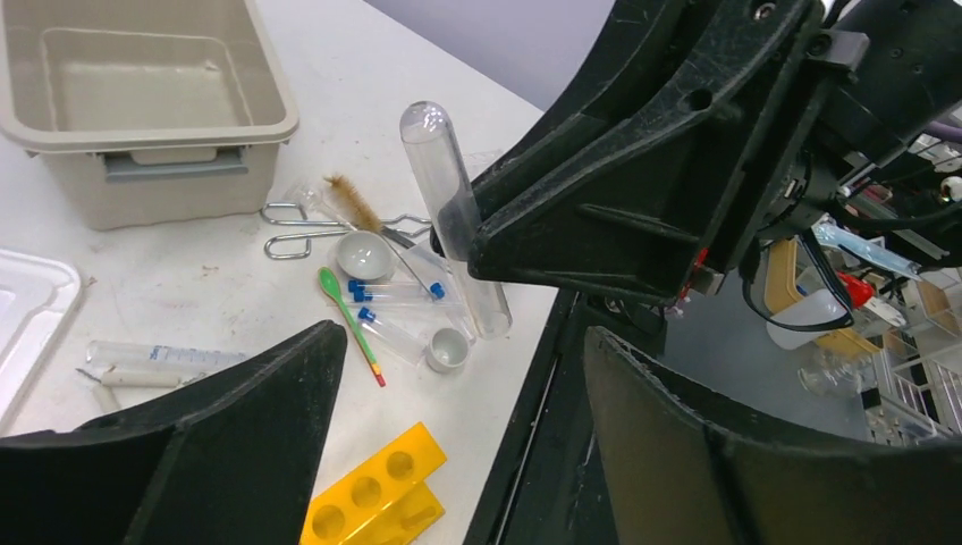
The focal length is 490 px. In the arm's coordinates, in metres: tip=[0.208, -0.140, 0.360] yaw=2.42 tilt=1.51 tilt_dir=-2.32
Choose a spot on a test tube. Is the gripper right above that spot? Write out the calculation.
Test tube: at (429, 139)
Where the gripper would land: (335, 500)
Error right in the picture ≈ -0.028 m, after correcting for the viewing angle (in raw pixels, the point is right of the landing spot)
Error up in the picture ≈ 0.015 m
Picture right, in the arm's axes = (cos(yaw), sin(yaw)) = (cos(2.42), sin(2.42)) = (-0.751, 0.661)
Picture up, in the arm's axes = (-sin(yaw), cos(yaw)) = (-0.661, -0.751)
Move = error right × picture right + error up × picture up = -0.028 × (-0.751, 0.661) + 0.015 × (-0.661, -0.751) = (0.011, -0.030) m
Goal = tip + move = (0.208, -0.140) + (0.011, -0.030) = (0.219, -0.170) m
Distance to move = √(0.011² + (-0.030)²) = 0.032 m
Lined up (within 0.02 m)? 0.032 ≥ 0.02, so no
